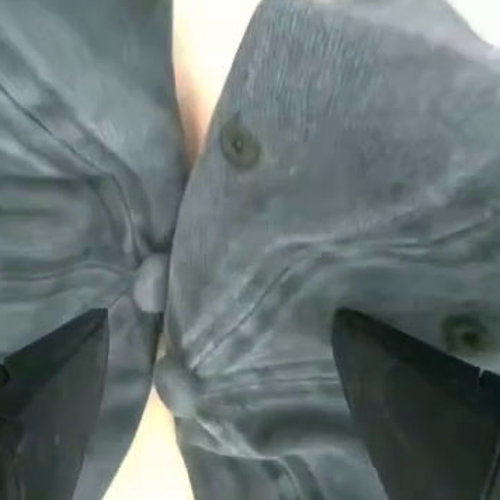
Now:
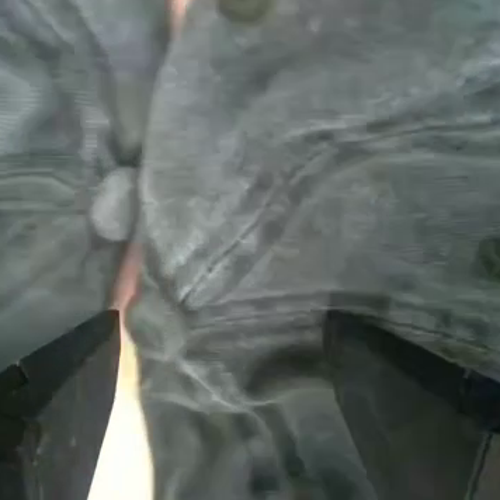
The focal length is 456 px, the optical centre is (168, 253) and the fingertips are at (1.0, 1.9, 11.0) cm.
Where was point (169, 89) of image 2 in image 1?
[189, 203]
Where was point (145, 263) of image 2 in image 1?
[170, 335]
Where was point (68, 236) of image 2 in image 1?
[116, 311]
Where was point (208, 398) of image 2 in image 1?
[229, 451]
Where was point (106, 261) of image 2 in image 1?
[147, 330]
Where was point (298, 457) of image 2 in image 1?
[322, 496]
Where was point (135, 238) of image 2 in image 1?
[166, 312]
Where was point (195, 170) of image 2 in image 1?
[208, 265]
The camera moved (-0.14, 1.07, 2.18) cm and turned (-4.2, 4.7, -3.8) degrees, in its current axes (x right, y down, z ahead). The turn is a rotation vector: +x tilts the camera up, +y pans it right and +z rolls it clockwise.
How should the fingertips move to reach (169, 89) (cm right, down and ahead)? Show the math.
Same point in image 1: (189, 203)
Lens distortion: small
Corrected for the turn = (189, 203) rotated by (4.2, -4.7, 3.8) degrees = (156, 169)
Shift in y = 169 − 89 = 80 px
Pixels from centre = 169 − 253 = -84 px
Depth = (focal length × move down − pixels from centre × move ahead) / shift = (456 × 1.07 − (-84) × 2.18) / 80 = (487.92 − (-183.12)) / 80 = 671.04 / 80 = 8.4 cm
Right of the camera = (x − centre x) × depth / focal length = (169 − 168) × 8.4 / 456 = 0.0 cm
Down from the camera = (y − centre y) × depth / focal length = (89 − 253) × 8.4 / 456 = -3.0 cm
Offset = (right, down, depth) − fingertips = (0.0, -3.0, 8.4) − (1.0, 1.9, 11.0) = (-1.0, -4.9, -2.6) cm
Is that point where the fingertips would close? no
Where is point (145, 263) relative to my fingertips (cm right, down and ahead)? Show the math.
Same point in image 1: (170, 335)
Lens distortion: small
Corrected for the turn = (170, 335) rotated by (4.2, -4.7, 3.8) degrees = (128, 300)
Shift in y = 300 − 263 = 37 px
Pixels from centre = 300 − 253 = 47 px
Depth = (focal length × move down − pixels from centre × move ahead) / shift = (456 × 1.07 − 47 × 2.18) / 37 = (487.92 − 102.46) / 37 = 385.46 / 37 = 10.4 cm
Right of the camera = (x − centre x) × depth / focal length = (145 − 168) × 10.4 / 456 = -0.5 cm
Down from the camera = (y − centre y) × depth / focal length = (263 − 253) × 10.4 / 456 = 0.2 cm
Offset = (right, down, depth) − fingertips = (-0.5, 0.2, 10.4) − (1.0, 1.9, 11.0) = (-1.5, -1.7, -0.6) cm
Is that point where the fingertips would close? maybe
